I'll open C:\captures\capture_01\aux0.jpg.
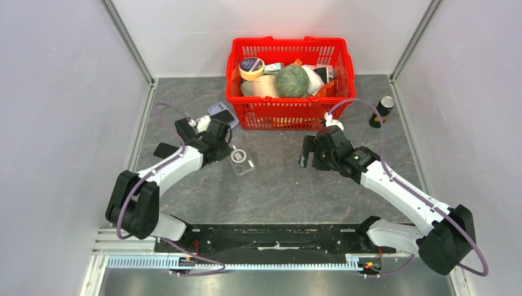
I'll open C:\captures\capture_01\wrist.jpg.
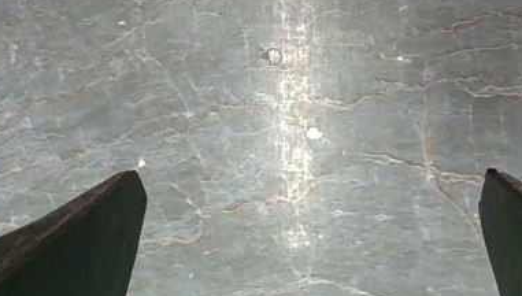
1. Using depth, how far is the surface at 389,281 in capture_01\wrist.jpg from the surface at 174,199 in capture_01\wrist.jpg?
Roughly 12.0cm
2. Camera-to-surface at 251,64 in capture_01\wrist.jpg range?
Roughly 28.3cm
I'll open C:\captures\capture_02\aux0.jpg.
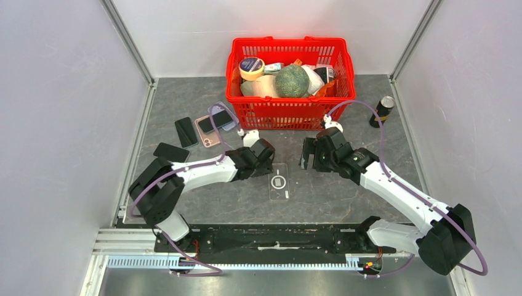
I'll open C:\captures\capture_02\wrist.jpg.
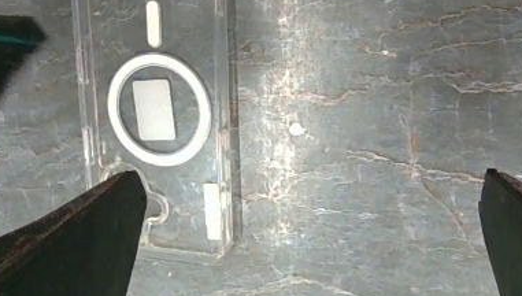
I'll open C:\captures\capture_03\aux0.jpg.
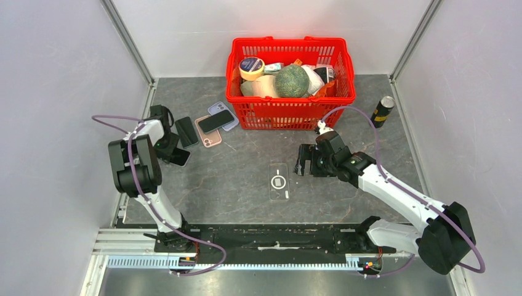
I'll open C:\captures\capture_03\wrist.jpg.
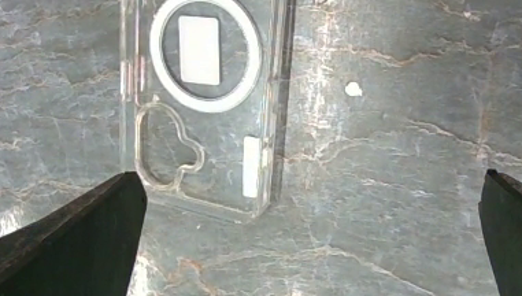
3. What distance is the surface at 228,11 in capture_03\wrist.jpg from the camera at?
Roughly 25.5cm
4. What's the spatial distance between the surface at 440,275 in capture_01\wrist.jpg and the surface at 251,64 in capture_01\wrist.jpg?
Roughly 13.4cm
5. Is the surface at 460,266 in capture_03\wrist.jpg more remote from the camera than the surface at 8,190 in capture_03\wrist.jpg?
No
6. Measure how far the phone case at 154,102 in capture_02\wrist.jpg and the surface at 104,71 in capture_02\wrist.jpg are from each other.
Roughly 3.0cm
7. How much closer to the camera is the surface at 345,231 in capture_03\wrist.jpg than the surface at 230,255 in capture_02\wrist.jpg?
4.1cm
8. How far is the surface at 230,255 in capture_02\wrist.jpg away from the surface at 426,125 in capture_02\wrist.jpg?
Roughly 12.1cm
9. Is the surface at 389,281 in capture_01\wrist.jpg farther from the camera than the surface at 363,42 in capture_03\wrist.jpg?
Yes
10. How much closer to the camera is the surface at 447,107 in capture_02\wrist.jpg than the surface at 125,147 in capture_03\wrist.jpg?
6.1cm
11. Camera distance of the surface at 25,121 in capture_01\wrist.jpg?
Roughly 34.5cm
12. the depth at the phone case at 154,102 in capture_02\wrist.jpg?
Roughly 29.6cm
